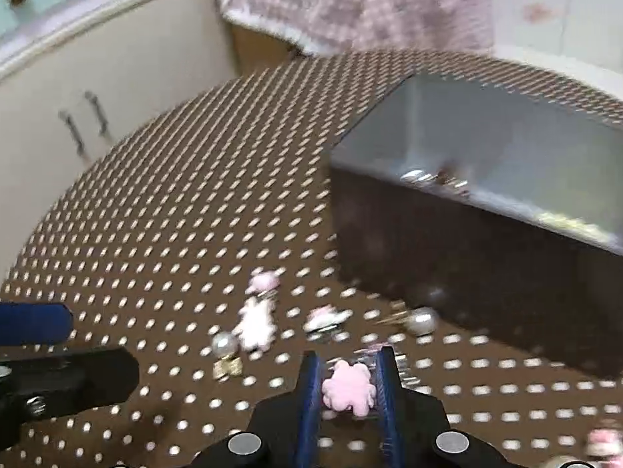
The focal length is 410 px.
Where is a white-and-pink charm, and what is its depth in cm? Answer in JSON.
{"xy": [256, 321], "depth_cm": 17.9}
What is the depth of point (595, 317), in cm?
13.1
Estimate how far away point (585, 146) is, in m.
0.17
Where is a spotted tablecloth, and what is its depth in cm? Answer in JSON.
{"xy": [192, 196], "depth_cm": 25.3}
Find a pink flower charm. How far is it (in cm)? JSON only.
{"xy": [348, 388], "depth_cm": 13.4}
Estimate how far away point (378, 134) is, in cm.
18.3
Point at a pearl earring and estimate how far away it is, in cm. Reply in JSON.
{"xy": [223, 344], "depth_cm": 17.0}
